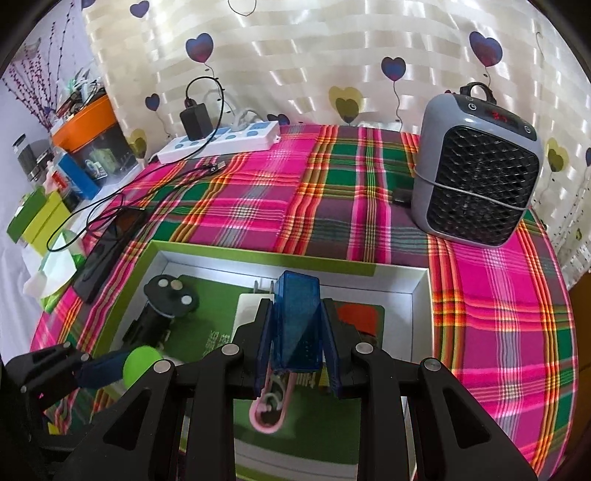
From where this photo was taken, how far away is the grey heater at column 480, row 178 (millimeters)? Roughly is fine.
~121 mm

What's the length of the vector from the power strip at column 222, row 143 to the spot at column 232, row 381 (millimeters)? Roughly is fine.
~370 mm

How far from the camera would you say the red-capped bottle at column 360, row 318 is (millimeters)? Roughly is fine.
~131 mm

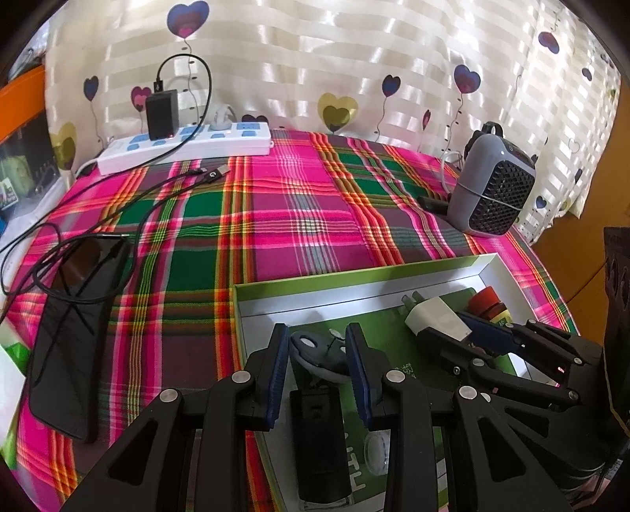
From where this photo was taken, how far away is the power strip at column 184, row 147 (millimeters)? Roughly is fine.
~248 mm

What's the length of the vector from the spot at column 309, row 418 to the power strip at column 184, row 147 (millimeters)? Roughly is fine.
~313 mm

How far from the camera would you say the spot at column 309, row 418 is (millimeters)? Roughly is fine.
~97 mm

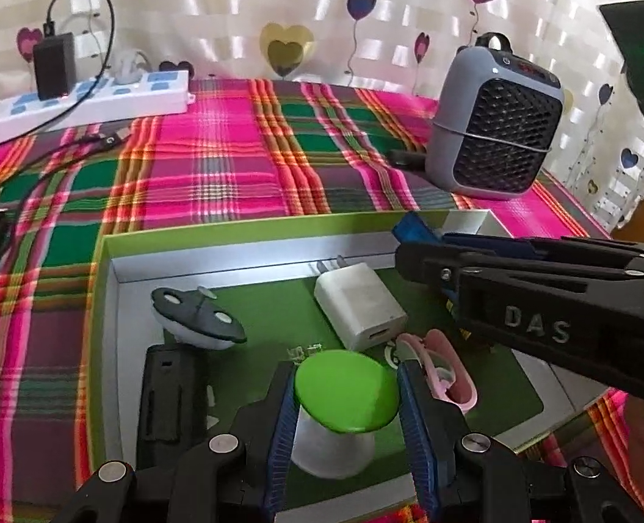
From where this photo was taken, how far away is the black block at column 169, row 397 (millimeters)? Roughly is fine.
~128 mm

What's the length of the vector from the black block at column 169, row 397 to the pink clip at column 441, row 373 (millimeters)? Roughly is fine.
~120 mm

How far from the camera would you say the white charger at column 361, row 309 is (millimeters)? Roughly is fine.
~178 mm

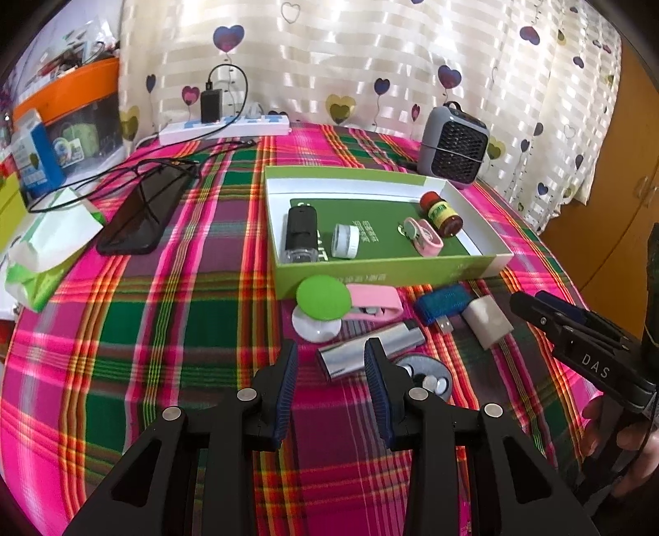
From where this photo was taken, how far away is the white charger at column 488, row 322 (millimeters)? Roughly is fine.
~172 mm

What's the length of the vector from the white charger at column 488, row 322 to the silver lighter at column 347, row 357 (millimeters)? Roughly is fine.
~120 mm

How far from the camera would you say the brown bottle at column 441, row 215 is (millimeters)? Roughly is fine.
~249 mm

